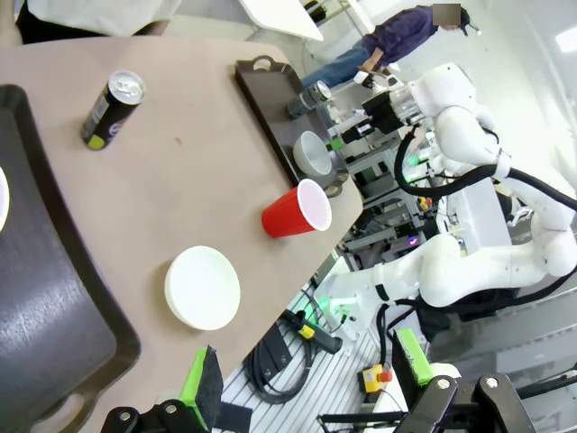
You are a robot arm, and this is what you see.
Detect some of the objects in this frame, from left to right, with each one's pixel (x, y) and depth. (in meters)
- dark brown tray: [63, 334], 0.289 m
- black soda can: [124, 90], 0.327 m
- white bowl: [202, 287], 0.418 m
- dark brown tray: [267, 85], 0.804 m
- red plastic cup: [306, 207], 0.574 m
- white bowl: [310, 153], 0.761 m
- black soda can: [318, 93], 0.768 m

